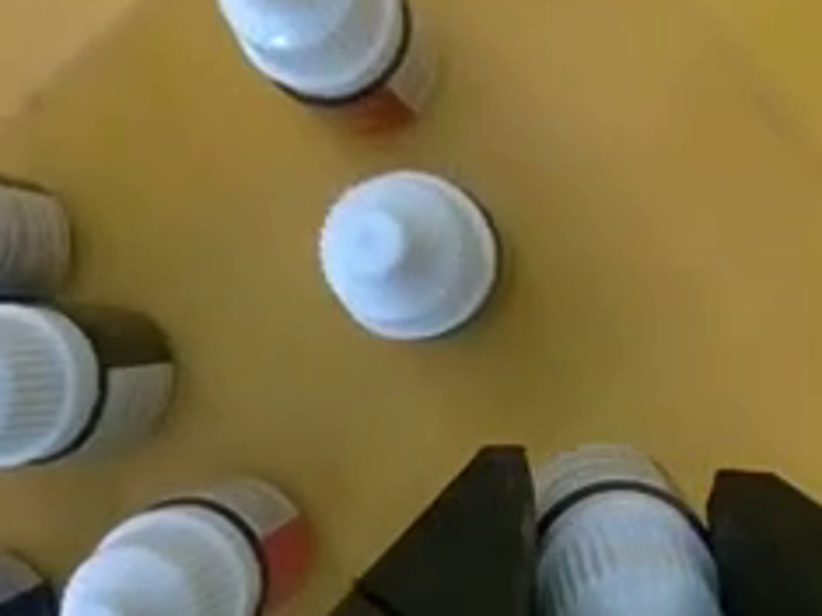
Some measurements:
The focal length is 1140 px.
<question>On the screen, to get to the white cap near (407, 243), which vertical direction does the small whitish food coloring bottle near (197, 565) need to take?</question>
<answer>up</answer>
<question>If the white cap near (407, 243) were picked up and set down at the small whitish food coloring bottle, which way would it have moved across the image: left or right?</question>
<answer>left</answer>
